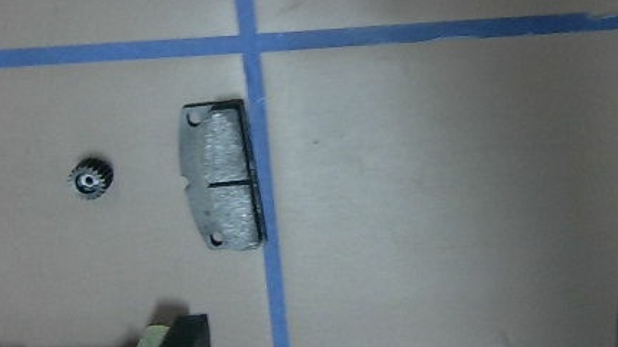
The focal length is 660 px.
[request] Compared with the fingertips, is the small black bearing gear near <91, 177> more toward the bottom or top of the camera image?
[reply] top
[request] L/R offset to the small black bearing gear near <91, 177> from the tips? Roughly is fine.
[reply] left: 18 cm
